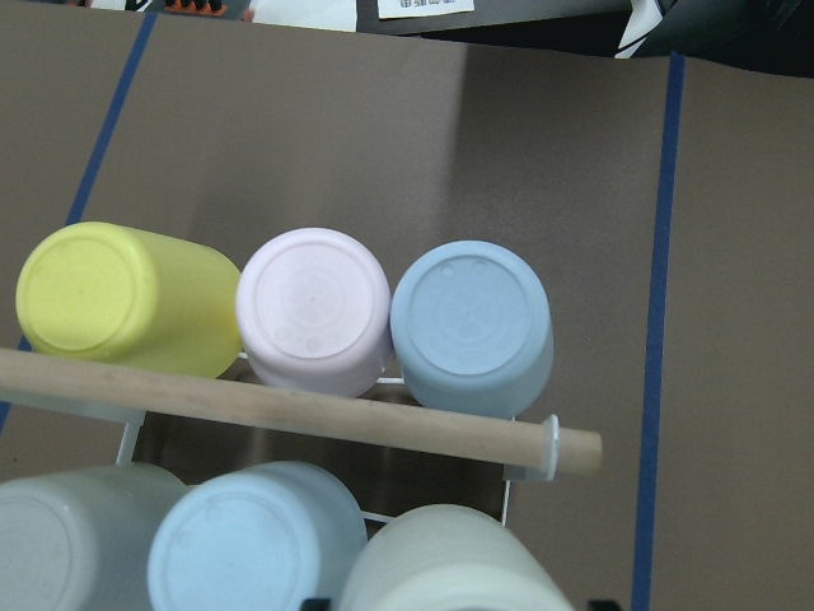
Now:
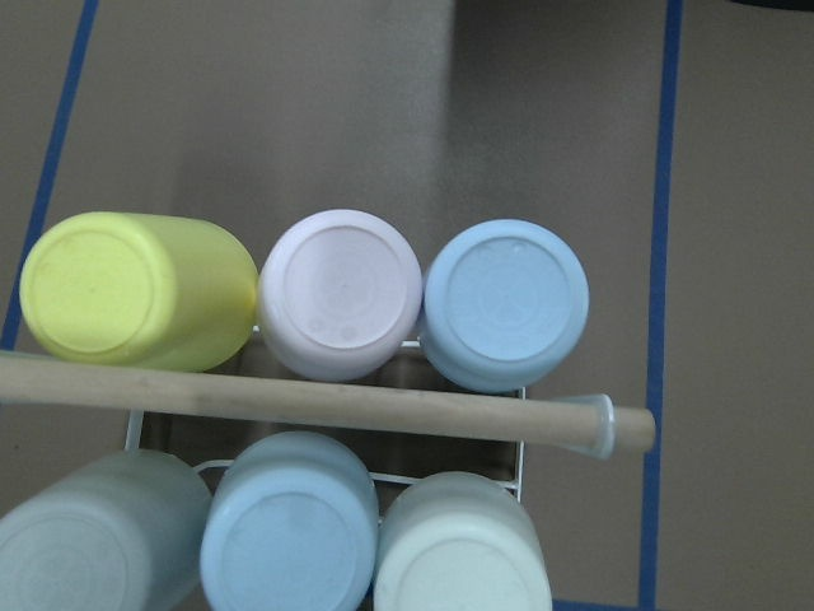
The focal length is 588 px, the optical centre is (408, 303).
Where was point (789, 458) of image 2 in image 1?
[795, 524]
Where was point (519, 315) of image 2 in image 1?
[478, 334]
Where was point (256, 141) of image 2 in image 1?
[270, 183]
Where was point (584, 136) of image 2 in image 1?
[585, 188]
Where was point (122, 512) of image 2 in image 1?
[79, 504]
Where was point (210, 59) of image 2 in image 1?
[236, 108]
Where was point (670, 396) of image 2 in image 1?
[667, 450]
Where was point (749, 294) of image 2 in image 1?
[752, 349]
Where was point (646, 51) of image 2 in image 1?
[650, 110]
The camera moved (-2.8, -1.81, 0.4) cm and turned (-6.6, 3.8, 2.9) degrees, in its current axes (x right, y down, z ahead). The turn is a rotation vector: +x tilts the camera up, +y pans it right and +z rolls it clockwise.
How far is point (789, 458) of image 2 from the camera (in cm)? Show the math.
In image 1: (795, 524)
Lens distortion: small
With the camera's turn undone = (795, 524) rotated by (6.6, -3.8, -2.9) degrees = (738, 425)
Shift in x = 738 - 789 = -51 px
Pixels from centre = 738 - 408 = 330 px
Depth = (focal length · move right - pixels from centre · move ahead) / shift = (588 · (-2.8) - 330 · 0.4) / (-51) = (-1646.4 - 132) / (-51) = -1778.4 / (-51) = 34.9 cm
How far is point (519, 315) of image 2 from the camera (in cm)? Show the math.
In image 1: (478, 334)
Lens distortion: small
With the camera's turn undone = (478, 334) rotated by (6.6, -3.8, -2.9) degrees = (438, 264)
Shift in x = 438 - 519 = -81 px
Pixels from centre = 438 - 408 = 30 px
Depth = (focal length · move right - pixels from centre · move ahead) / shift = (588 · (-2.8) - 30 · 0.4) / (-81) = (-1646.4 - 12) / (-81) = -1658.4 / (-81) = 20.5 cm
